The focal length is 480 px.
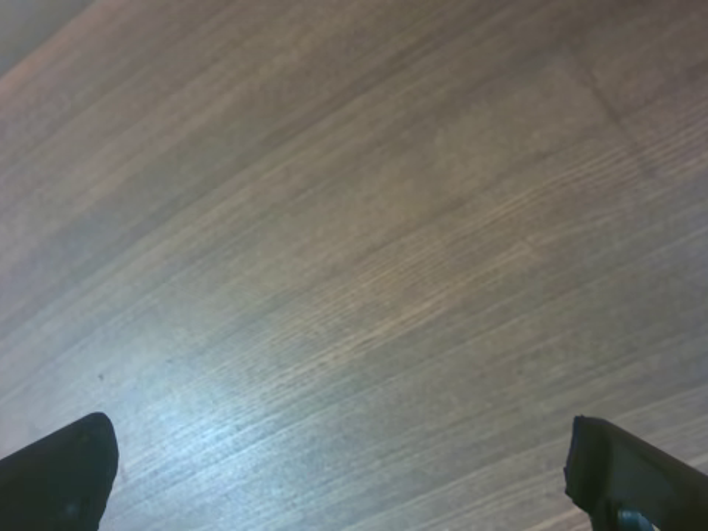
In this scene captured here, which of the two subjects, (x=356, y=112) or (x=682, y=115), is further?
(x=356, y=112)

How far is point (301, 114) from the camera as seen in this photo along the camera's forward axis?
1.080ft

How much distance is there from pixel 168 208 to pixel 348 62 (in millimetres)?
166

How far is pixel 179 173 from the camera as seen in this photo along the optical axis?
0.352m

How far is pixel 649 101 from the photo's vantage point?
263mm

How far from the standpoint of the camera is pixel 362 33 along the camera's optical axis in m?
0.327

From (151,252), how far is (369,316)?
172 millimetres

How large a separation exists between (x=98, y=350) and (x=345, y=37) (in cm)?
28.5

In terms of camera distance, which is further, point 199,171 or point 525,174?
point 199,171

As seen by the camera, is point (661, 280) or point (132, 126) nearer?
point (661, 280)

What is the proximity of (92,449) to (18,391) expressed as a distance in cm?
35.2

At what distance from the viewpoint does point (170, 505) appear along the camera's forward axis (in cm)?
30.5

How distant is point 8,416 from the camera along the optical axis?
1.178 ft

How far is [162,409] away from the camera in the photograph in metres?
0.319

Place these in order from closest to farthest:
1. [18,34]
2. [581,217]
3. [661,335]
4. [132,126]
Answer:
[661,335]
[581,217]
[132,126]
[18,34]

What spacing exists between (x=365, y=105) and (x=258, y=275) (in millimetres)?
132

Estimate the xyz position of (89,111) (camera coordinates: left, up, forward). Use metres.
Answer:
(0.220, 0.128, 0.392)

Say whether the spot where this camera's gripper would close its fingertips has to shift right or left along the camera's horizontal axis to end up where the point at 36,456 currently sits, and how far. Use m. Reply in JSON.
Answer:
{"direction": "left", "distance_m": 0.047}

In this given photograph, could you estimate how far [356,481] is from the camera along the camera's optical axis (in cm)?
27.2

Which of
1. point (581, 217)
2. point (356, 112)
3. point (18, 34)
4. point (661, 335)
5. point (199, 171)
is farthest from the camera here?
point (18, 34)

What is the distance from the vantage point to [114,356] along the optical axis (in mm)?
339

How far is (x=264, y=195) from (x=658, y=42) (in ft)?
0.826

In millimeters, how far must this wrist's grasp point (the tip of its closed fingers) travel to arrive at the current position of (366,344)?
191

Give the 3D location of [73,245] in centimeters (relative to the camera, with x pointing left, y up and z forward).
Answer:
(22.1, 1.6, 37.1)

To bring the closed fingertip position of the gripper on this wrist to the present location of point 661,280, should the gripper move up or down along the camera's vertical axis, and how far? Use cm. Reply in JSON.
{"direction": "up", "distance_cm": 2.7}

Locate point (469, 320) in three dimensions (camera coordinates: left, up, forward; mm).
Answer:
(-65, -31, 270)

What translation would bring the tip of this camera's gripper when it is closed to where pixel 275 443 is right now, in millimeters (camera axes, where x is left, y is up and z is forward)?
(47, -74, 196)
